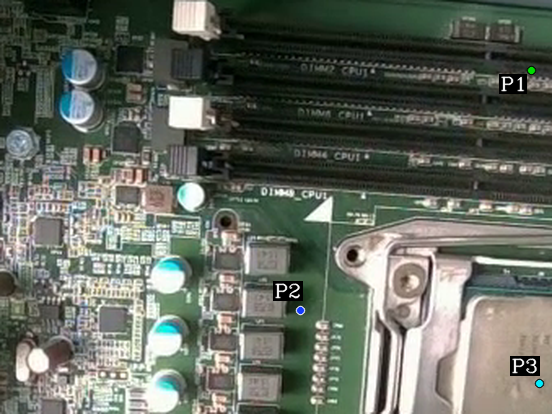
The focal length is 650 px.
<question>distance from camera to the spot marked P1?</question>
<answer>16.3 centimetres</answer>
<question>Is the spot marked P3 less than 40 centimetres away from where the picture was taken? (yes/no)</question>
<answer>yes</answer>
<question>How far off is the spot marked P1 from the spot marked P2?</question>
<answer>8.3 centimetres</answer>
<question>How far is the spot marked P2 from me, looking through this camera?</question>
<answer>16.4 centimetres</answer>
